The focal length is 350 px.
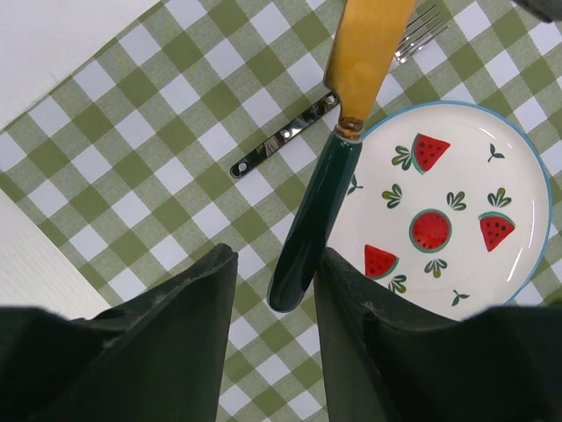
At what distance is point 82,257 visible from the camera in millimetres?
301

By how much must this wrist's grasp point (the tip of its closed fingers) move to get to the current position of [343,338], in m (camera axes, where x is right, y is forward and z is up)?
(0.018, -0.070, -0.012)

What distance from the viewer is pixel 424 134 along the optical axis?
298 millimetres

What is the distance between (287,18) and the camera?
0.936ft

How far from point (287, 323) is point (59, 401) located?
0.303 metres

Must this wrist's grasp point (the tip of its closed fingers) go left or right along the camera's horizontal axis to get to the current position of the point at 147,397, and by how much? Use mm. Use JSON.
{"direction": "left", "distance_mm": 20}

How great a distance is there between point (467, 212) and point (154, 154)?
0.929ft

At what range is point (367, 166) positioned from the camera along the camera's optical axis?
0.299m

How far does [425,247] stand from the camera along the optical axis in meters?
0.314

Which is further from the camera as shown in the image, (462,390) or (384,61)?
(384,61)

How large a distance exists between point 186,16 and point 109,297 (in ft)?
0.824

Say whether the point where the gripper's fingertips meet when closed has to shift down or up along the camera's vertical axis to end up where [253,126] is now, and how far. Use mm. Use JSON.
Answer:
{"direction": "up", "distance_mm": 89}

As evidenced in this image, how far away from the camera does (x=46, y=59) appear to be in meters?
0.277

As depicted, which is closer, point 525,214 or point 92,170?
point 92,170

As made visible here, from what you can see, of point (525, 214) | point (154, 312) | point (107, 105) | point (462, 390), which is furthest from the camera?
point (525, 214)

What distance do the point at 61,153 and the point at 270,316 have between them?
0.232 metres

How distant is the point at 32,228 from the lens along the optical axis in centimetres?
29.5

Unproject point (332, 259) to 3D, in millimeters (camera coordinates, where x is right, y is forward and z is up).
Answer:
(18, 119, -18)

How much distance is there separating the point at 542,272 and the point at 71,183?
445mm

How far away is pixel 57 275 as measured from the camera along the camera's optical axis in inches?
11.90

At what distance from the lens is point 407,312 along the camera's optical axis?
0.075 m

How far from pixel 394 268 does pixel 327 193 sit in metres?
0.233

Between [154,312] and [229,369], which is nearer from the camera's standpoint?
[154,312]

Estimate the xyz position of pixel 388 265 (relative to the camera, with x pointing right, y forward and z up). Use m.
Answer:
(0.100, 0.314, -0.052)

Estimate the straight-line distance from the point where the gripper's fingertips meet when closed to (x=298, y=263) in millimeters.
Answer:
30

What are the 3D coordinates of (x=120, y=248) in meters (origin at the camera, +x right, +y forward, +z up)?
(-0.139, 0.303, -0.035)

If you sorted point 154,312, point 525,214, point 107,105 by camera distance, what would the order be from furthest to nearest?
point 525,214 → point 107,105 → point 154,312
